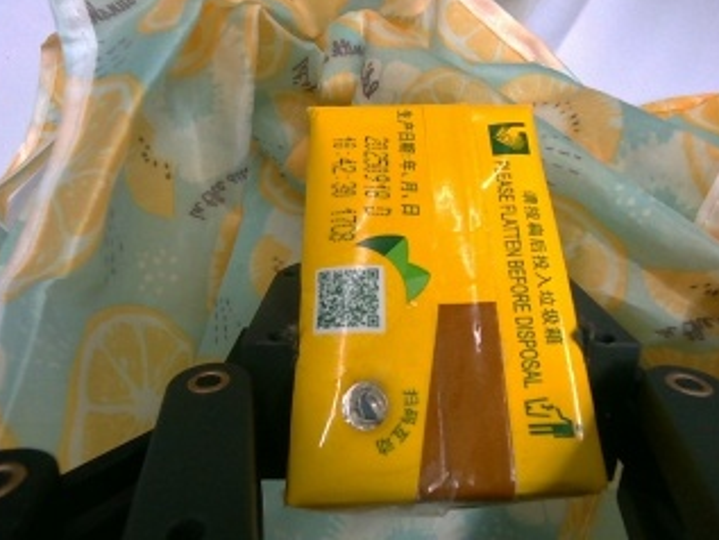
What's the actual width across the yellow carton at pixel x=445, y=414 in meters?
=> 0.042m.
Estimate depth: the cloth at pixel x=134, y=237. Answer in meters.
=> 0.120m.
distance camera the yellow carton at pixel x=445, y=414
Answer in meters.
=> 0.069m.
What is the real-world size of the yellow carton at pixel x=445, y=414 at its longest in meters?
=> 0.066m.
